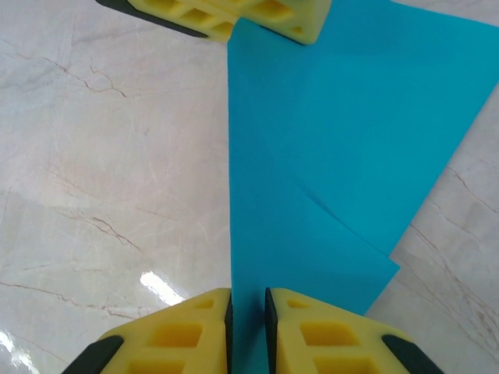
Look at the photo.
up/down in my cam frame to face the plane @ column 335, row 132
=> Up.
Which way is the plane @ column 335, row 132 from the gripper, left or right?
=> Right.
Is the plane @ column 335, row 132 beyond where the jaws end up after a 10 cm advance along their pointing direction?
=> No.
